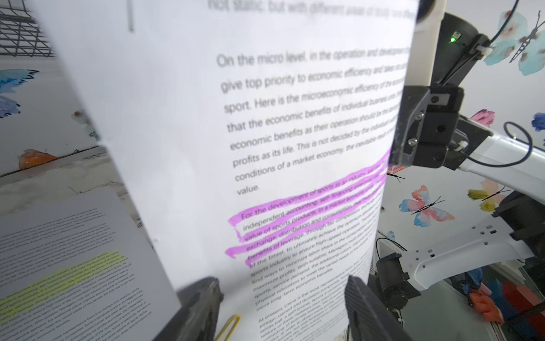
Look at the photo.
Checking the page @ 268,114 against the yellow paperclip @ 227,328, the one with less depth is the page.
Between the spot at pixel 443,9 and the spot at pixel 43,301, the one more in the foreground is the spot at pixel 443,9.
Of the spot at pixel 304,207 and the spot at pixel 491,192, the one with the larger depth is the spot at pixel 491,192.
